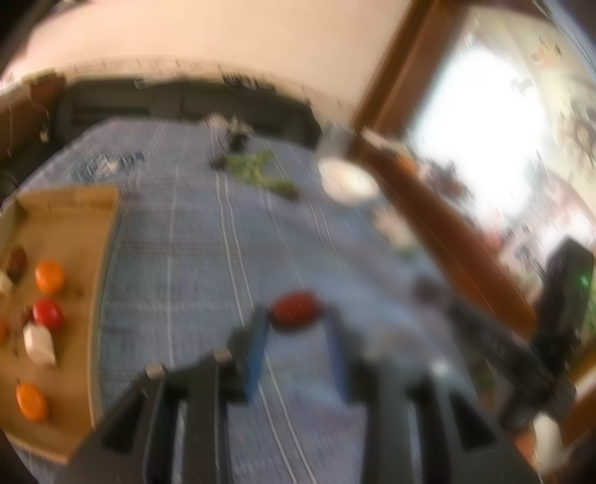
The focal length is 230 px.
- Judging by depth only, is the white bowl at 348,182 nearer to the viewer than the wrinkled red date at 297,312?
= no
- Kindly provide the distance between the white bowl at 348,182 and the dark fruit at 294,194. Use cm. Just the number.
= 19.0
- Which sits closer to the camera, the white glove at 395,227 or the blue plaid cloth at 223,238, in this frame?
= blue plaid cloth
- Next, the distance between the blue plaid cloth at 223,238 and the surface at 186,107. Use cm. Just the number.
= 118.5
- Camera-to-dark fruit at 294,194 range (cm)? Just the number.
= 42.8
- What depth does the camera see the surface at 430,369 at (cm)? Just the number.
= 6.1
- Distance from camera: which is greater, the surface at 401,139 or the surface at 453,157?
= surface at 401,139
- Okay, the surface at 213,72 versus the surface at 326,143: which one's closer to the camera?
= surface at 326,143
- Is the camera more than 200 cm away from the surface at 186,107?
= no
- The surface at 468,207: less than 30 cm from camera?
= no
